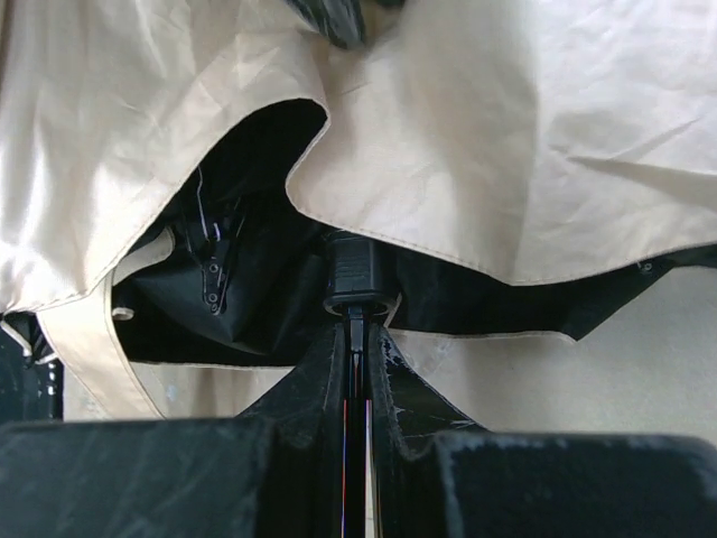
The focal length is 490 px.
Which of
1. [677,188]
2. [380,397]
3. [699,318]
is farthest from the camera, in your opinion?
[699,318]

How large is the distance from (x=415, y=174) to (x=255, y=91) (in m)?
0.05

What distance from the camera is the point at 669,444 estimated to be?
0.03 metres

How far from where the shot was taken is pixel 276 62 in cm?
12.1

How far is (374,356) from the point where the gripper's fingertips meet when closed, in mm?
37

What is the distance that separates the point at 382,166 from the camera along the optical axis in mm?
137

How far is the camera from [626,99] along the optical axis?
0.11 meters

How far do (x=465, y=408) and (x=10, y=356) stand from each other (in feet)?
0.84

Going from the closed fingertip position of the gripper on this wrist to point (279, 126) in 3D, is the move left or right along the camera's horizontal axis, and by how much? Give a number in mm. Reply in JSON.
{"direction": "left", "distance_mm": 24}

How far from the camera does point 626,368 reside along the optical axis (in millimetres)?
201

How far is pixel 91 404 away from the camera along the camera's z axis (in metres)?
0.27

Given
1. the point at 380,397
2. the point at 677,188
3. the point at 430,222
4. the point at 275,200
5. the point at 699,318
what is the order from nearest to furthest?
the point at 380,397 < the point at 677,188 < the point at 430,222 < the point at 275,200 < the point at 699,318

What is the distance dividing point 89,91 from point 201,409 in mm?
177

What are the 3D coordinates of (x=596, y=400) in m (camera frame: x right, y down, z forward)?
(0.101, 0.056, 0.204)

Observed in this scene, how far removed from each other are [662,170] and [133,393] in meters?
0.20

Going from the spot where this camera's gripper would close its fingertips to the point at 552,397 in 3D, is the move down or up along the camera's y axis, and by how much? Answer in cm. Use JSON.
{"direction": "down", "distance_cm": 2.7}

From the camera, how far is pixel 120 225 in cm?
12.1

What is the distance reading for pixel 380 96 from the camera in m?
0.14

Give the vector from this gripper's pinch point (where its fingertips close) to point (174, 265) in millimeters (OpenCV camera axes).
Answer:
(-66, -30, 27)

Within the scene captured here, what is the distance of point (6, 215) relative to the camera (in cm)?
11.2

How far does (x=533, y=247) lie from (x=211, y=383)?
18.8 cm

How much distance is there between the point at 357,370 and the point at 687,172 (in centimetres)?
8.7

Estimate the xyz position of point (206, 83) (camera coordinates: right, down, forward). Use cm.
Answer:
(-3.7, -4.6, 12.1)

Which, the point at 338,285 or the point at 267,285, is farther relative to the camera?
the point at 267,285

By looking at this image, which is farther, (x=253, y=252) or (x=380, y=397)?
(x=253, y=252)

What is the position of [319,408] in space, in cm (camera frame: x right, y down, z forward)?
(-0.7, 2.4, 8.4)
